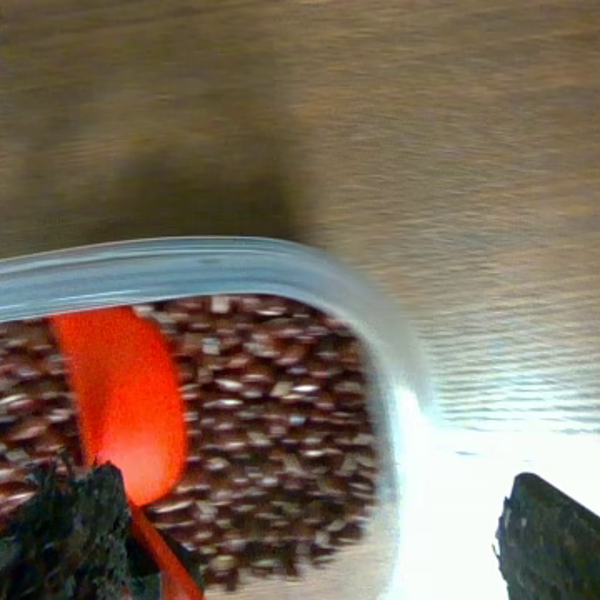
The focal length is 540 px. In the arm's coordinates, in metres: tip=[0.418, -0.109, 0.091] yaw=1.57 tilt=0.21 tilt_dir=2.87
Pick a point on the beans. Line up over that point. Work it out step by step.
Beans: pixel (277, 435)
Spot straight below the gripper: (310, 374)
Offset right in the picture ~ -0.010 m
Offset up in the picture ~ -0.018 m
Picture right, in the arm's axes = (cos(yaw), sin(yaw)) = (cos(1.57), sin(1.57)) = (0.001, 1.000)
Picture up, in the arm's axes = (-sin(yaw), cos(yaw)) = (-1.000, 0.001)
Move = offset right * picture right + offset up * picture up = -0.010 * (0.001, 1.000) + (-0.018) * (-1.000, 0.001) = (0.018, -0.010) m
Target = tip + move = (0.418, -0.109) + (0.018, -0.010) = (0.436, -0.119) m
Distance to move = sqrt(0.018**2 + (-0.010)**2) = 0.021 m
Lined up before moving (within 0.02 m)? 0.021 >= 0.02, so no
